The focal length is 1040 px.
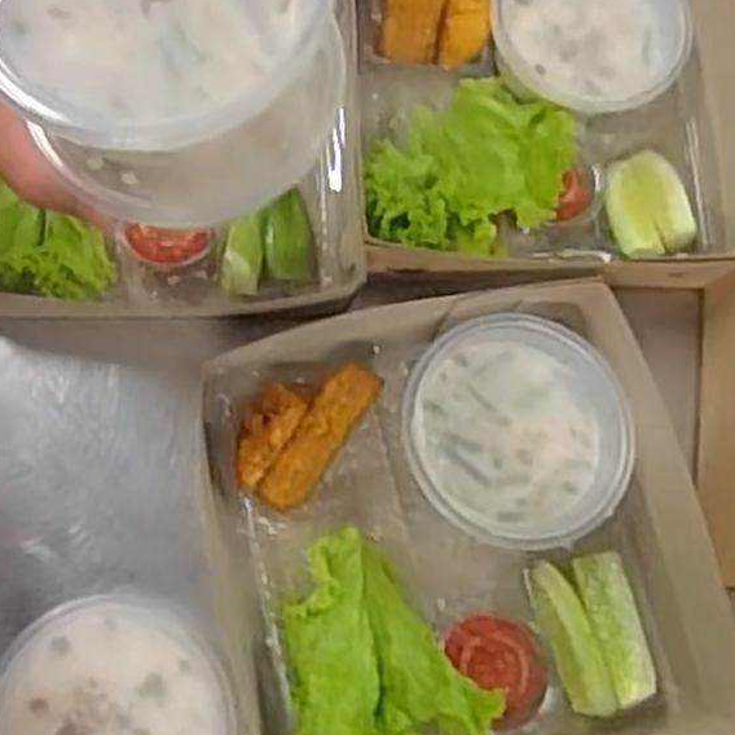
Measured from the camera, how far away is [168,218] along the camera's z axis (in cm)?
31.8

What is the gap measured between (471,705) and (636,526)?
0.396ft

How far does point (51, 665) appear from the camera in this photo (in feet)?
1.53

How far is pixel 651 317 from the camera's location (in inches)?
23.59

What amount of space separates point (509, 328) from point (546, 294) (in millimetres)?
27

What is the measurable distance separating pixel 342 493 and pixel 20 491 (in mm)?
160

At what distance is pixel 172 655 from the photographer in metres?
0.47

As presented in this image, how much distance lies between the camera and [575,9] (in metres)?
0.57

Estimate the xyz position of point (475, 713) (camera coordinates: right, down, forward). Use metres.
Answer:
(0.044, 0.146, 0.488)

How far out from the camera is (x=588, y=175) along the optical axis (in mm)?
569

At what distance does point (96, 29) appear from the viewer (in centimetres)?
28.6

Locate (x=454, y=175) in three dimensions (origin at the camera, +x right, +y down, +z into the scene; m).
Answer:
(0.045, -0.101, 0.543)

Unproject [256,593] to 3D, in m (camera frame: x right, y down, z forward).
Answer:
(-0.054, 0.104, 0.510)

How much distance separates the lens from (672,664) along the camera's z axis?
52.9cm

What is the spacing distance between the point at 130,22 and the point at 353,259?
0.773 ft

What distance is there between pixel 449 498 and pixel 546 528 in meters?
0.05

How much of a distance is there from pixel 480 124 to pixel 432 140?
2.7 cm

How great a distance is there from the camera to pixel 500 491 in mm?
514
